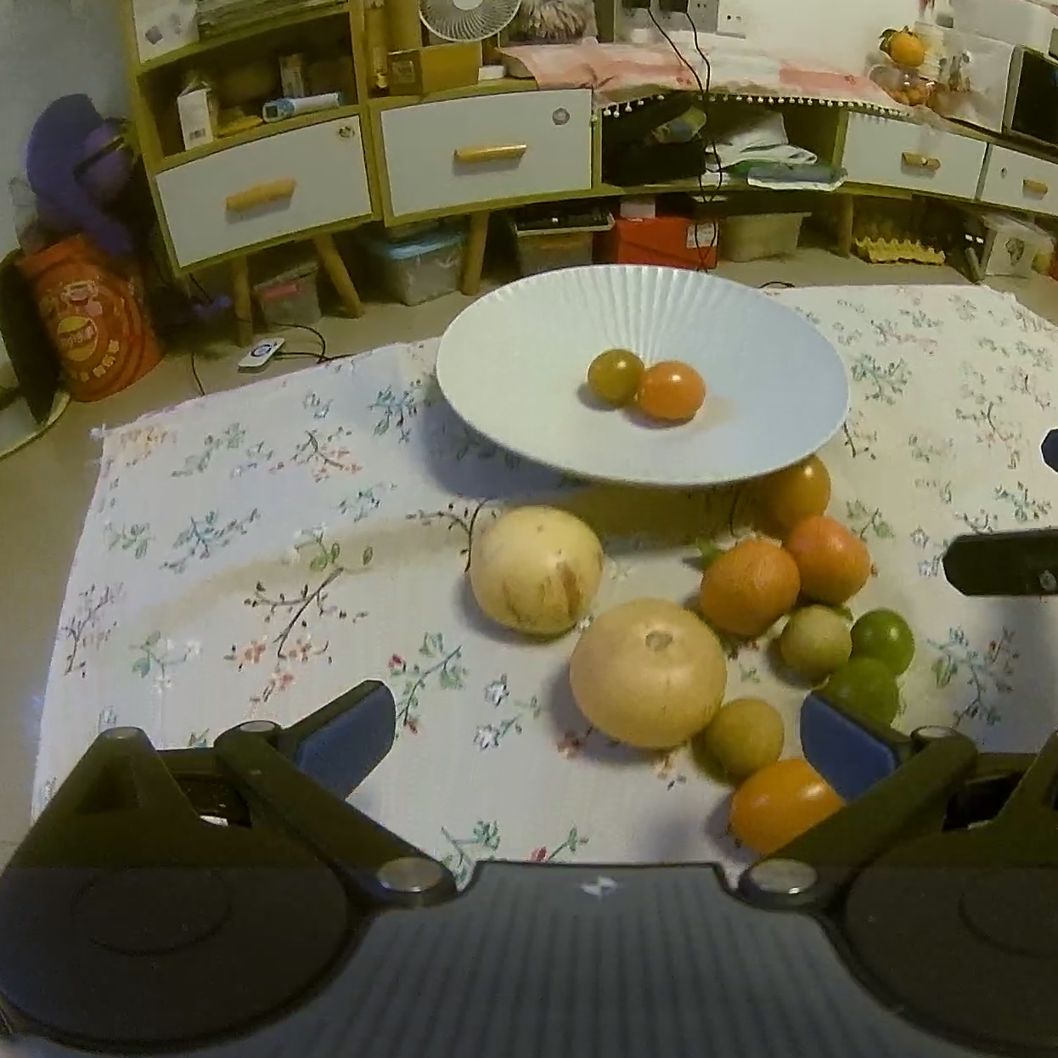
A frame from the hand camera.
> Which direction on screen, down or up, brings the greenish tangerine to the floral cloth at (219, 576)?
down
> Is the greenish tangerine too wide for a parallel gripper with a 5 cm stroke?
No.
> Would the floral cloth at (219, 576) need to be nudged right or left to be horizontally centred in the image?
right
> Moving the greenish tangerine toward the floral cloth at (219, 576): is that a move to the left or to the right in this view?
left
